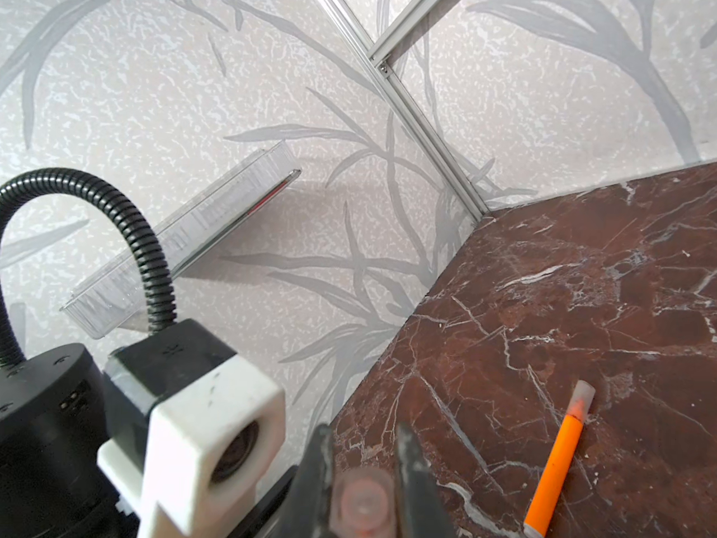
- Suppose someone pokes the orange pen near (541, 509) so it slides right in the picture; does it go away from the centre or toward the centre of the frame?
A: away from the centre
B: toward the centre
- A: away from the centre
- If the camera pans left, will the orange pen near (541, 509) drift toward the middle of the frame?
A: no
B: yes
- A: no
